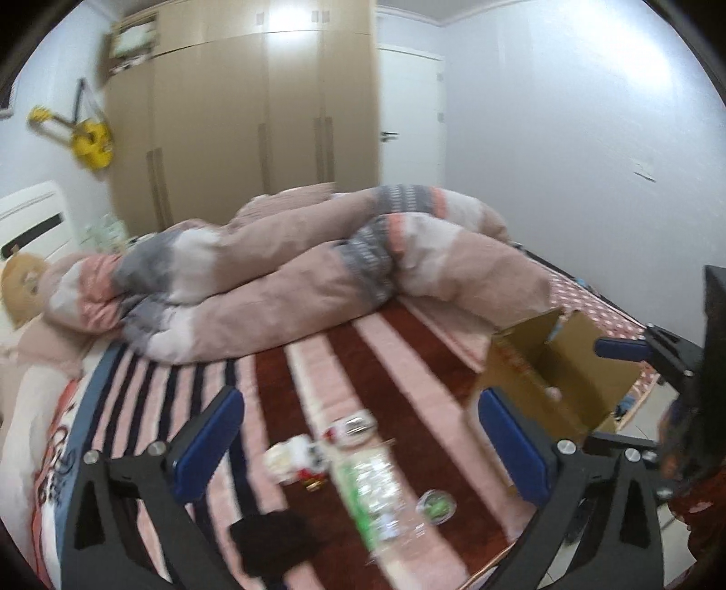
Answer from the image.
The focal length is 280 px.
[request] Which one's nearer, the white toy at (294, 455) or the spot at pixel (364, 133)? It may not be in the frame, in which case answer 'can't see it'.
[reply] the white toy at (294, 455)
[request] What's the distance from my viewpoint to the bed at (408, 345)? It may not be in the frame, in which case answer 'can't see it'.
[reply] about 52.5 centimetres
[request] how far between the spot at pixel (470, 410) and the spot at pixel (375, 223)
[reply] about 43.1 centimetres
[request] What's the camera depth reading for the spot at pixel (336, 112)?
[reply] about 169.5 centimetres
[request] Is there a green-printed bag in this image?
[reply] yes
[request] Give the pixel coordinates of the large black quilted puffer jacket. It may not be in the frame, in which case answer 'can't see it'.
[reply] can't see it
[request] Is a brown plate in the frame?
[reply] no
